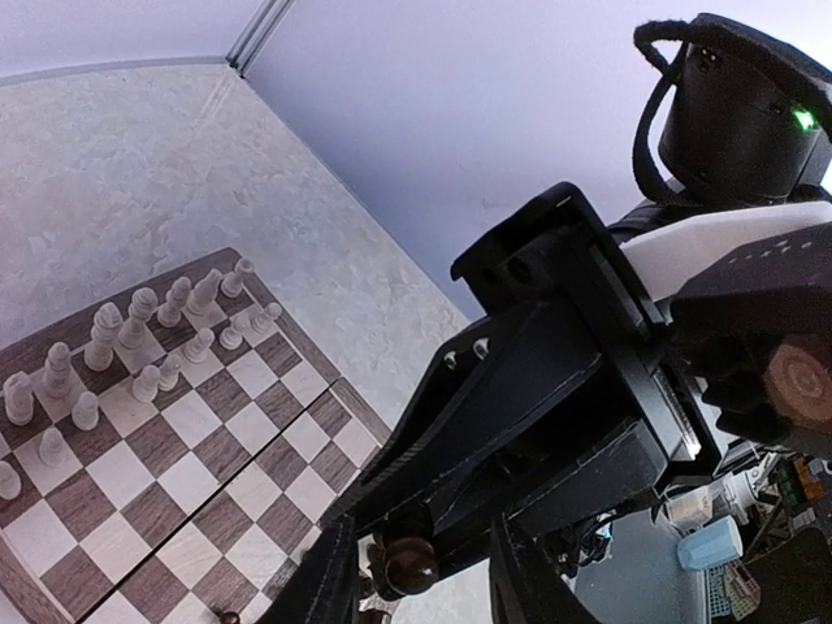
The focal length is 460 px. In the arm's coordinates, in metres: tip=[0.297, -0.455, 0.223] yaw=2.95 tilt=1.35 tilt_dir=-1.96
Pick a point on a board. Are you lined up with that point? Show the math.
Board: at (206, 481)
Spot straight below the gripper: (423, 540)
Error right in the picture ~ -0.010 m
Error up in the picture ~ 0.074 m
Picture right, in the arm's axes = (cos(yaw), sin(yaw)) = (cos(2.95), sin(2.95)) = (-0.982, 0.190)
Picture up, in the arm's axes = (-sin(yaw), cos(yaw)) = (-0.190, -0.982)
Move = error right * picture right + error up * picture up = -0.010 * (-0.982, 0.190) + 0.074 * (-0.190, -0.982) = (-0.004, -0.075) m
Goal = tip + move = (0.297, -0.455) + (-0.004, -0.075) = (0.293, -0.530) m
Distance to move = sqrt((-0.004)**2 + (-0.075)**2) = 0.075 m
Lined up (within 0.02 m)? 0.075 >= 0.02, so no
